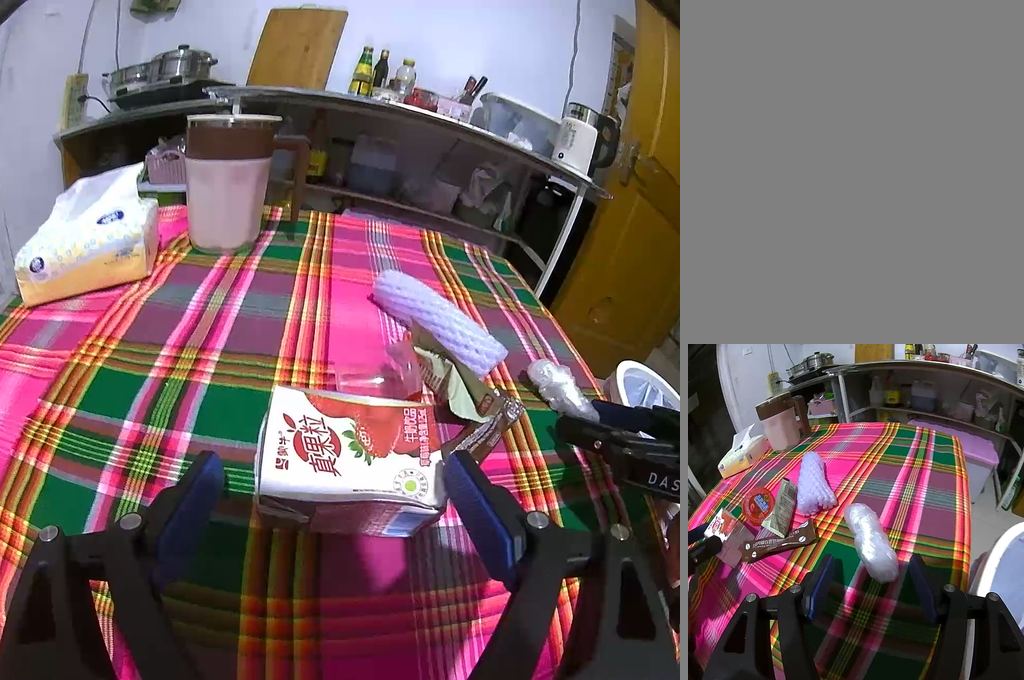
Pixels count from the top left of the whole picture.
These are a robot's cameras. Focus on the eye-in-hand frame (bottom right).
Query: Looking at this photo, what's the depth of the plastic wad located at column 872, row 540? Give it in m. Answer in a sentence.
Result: Its depth is about 0.118 metres.
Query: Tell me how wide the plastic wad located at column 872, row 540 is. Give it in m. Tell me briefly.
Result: About 0.027 metres, judging by the image.
